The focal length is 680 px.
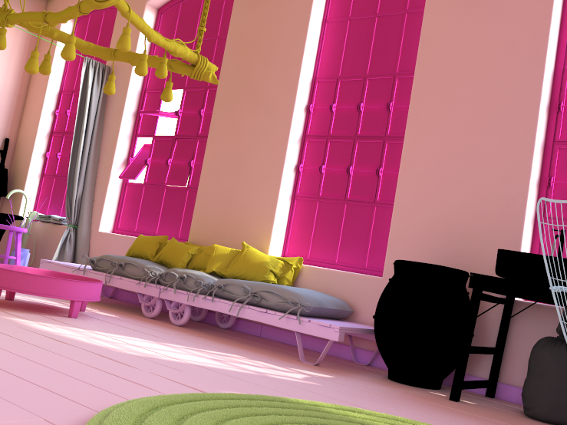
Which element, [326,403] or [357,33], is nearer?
[326,403]

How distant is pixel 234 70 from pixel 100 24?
3039 mm

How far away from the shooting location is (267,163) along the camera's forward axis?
6528mm

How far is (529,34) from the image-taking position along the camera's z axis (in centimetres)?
513

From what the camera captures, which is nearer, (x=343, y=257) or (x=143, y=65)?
(x=143, y=65)

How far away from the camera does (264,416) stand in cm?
265

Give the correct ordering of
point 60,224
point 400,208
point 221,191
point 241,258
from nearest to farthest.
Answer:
point 400,208 < point 241,258 < point 221,191 < point 60,224

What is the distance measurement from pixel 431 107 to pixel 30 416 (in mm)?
4149

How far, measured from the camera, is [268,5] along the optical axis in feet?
22.6

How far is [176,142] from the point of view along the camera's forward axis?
773 centimetres

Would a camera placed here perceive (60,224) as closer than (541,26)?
No

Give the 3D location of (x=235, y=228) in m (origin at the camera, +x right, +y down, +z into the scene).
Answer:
(-0.46, 0.16, 6.63)

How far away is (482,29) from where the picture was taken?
17.7ft

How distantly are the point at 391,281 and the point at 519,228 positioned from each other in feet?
3.34

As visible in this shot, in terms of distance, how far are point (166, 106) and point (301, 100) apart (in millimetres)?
8195

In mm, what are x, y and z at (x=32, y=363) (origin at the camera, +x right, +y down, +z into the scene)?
(-1161, 697, 3179)

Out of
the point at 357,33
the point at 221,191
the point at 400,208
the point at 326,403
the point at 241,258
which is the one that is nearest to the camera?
the point at 326,403

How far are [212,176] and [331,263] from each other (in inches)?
65.2

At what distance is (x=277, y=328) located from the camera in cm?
609

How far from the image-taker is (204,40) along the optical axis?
7.74 metres

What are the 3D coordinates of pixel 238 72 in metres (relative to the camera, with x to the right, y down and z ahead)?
(-0.46, -1.45, 6.99)

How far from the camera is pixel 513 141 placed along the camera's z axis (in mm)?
5064

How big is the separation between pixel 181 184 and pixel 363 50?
251 cm
